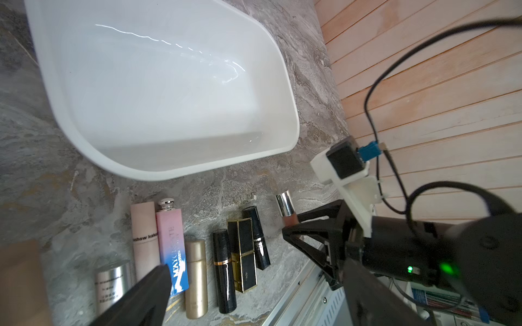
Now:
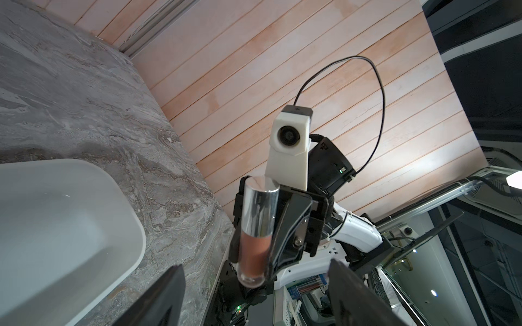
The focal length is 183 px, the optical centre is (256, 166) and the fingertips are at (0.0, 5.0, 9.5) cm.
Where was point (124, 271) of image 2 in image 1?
[270, 149]
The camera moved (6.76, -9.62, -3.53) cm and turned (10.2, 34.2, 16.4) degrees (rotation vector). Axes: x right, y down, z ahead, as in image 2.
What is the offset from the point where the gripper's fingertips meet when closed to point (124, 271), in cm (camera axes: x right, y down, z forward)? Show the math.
In image 1: (270, 149)
Lens distortion: small, but non-square pixels can throw off triangulation
Estimated depth ≈ 23.6 cm
Right of the camera ≈ -17.0 cm
Down from the camera ≈ 12.7 cm
From the fingertips = (right, down, depth) - fingertips = (-17.0, 12.7, 23.6) - (0.0, 5.0, 9.5) = (-17.0, 7.7, 14.1) cm
Between the fingers? no
